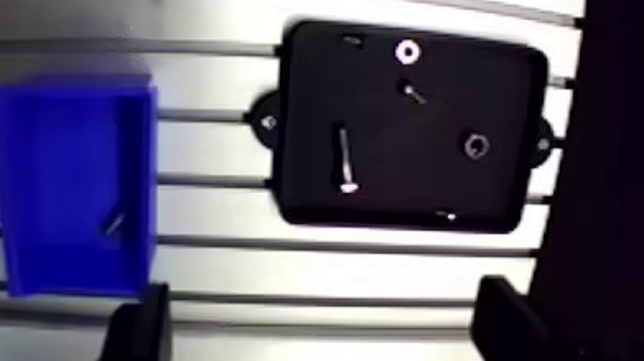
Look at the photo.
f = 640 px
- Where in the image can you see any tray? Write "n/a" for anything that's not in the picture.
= (410, 187)
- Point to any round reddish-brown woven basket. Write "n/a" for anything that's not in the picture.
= n/a
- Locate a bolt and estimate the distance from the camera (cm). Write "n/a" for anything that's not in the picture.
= (343, 155), 46.3 centimetres
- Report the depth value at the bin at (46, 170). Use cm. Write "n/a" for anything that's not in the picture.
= 44.0
